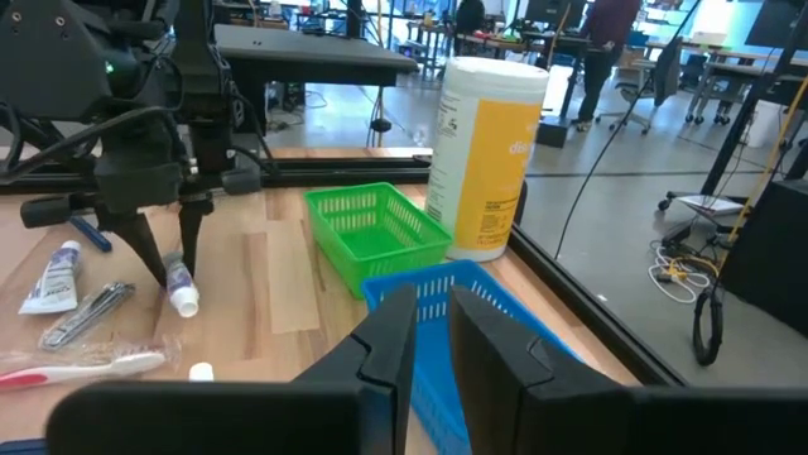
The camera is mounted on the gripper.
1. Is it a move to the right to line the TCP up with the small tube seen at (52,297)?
No
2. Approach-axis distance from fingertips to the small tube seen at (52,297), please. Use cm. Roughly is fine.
The remaining forward travel before the fingers are even with the small tube seen at (52,297) is 20 cm.
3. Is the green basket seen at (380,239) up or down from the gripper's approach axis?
To aim directly at the green basket seen at (380,239), the end effector must shift, in its own frame, down.
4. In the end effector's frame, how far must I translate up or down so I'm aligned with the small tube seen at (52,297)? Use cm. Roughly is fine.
The gripper's vertical error to the small tube seen at (52,297), expressed in its own frame, is 12 cm down.
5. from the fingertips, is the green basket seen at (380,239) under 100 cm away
Yes
